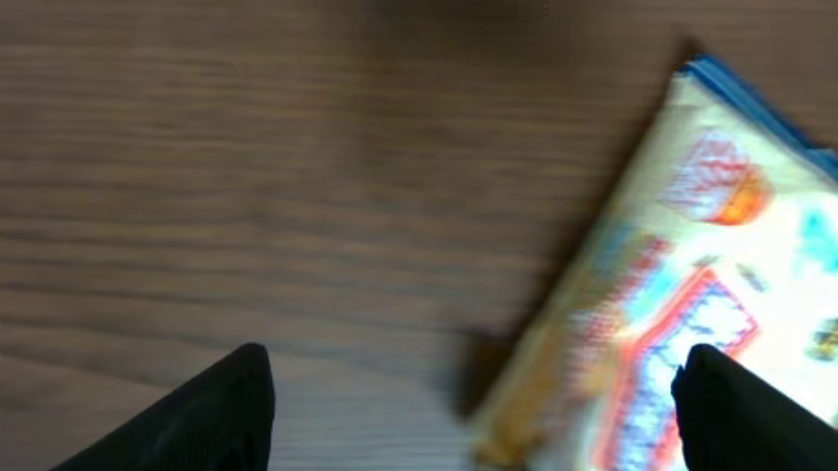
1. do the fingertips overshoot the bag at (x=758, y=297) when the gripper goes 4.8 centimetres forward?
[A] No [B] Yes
A
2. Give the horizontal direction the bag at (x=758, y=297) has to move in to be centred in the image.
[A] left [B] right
A
